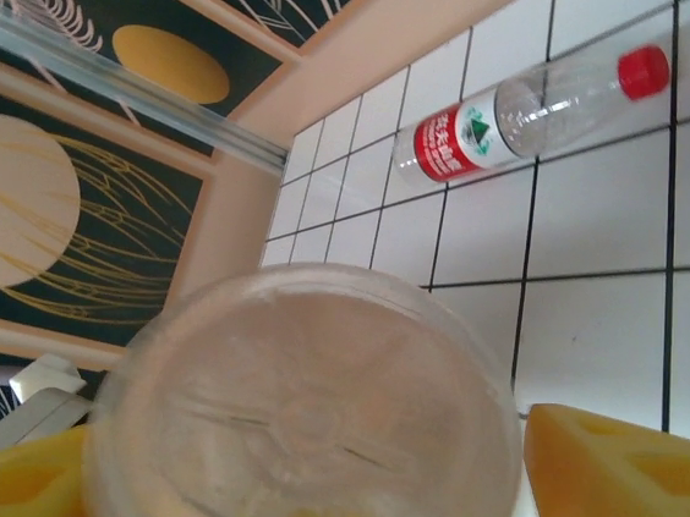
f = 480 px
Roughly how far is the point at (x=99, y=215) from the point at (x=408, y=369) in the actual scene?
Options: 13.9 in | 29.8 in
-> 29.8 in
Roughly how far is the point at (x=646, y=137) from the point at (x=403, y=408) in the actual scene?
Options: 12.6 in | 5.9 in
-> 12.6 in
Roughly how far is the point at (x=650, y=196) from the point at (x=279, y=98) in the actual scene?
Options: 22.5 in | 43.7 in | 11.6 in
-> 22.5 in
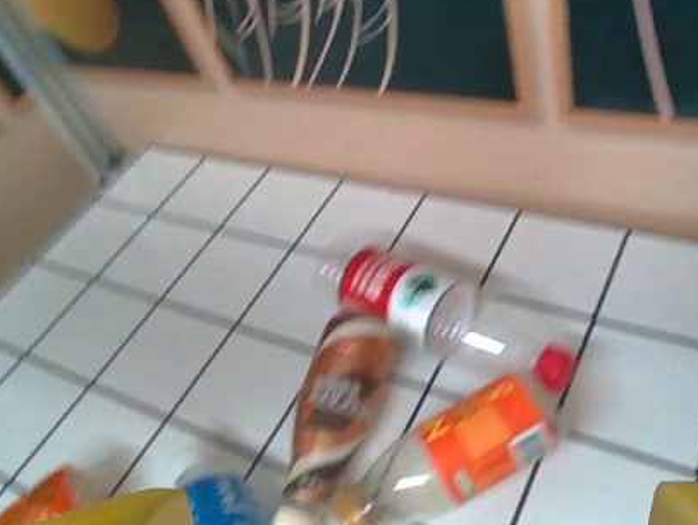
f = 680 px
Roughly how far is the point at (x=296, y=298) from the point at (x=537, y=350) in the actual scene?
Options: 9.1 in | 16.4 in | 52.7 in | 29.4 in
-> 9.1 in
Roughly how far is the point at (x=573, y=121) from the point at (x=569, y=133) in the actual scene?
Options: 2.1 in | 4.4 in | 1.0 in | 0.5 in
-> 0.5 in
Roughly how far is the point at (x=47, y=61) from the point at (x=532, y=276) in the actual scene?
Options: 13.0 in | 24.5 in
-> 24.5 in
